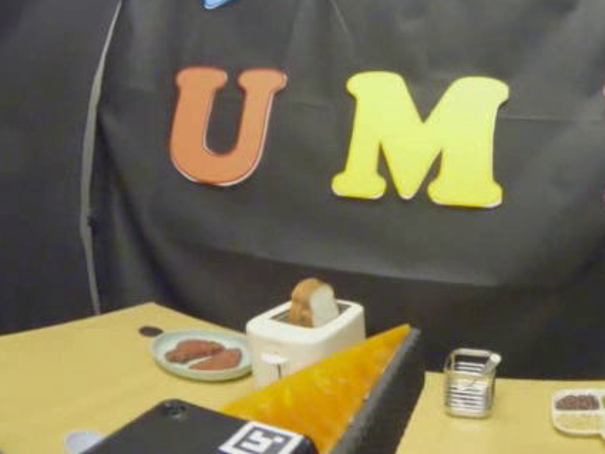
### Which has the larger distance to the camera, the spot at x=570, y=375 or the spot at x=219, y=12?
the spot at x=219, y=12

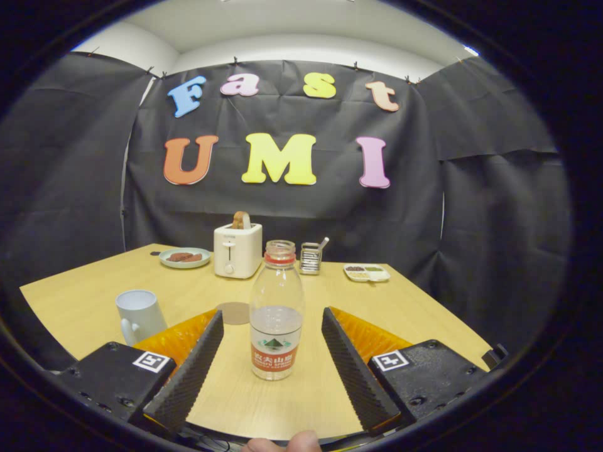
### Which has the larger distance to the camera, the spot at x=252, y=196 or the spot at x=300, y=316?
the spot at x=252, y=196

